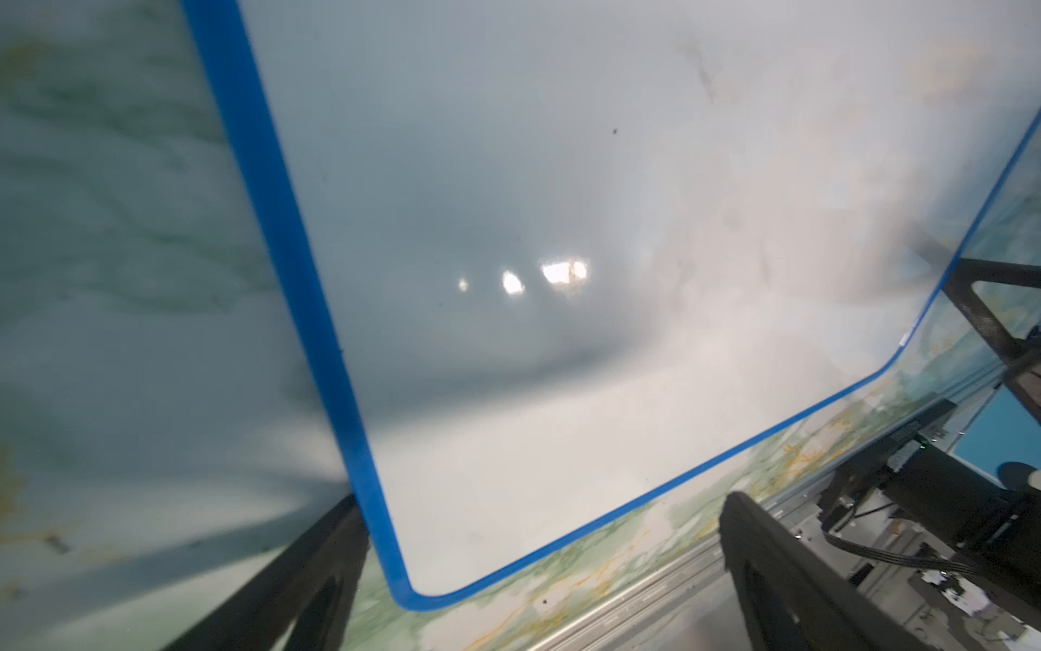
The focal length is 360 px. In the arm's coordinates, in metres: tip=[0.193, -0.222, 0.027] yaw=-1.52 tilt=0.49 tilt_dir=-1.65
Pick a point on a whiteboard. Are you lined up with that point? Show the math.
Whiteboard: pixel (634, 215)
Where the gripper would land: (508, 461)
Gap right in the image ≈ 0.034 m
Gap up in the image ≈ 0.065 m
Image right, in the arm's axes = (cos(yaw), sin(yaw)) = (cos(-1.52), sin(-1.52)) = (0.051, -0.999)
Image up, in the arm's axes = (-sin(yaw), cos(yaw)) = (0.999, 0.051)
Move = gap right × image right + gap up × image up = 0.034 × (0.051, -0.999) + 0.065 × (0.999, 0.051) = (0.067, -0.031) m
Target = tip + move = (0.193, -0.222) + (0.067, -0.031) = (0.260, -0.253) m
Distance to move = √(0.067² + (-0.031)²) = 0.074 m
Lined up (within 0.02 m)? 0.074 ≥ 0.02, so no
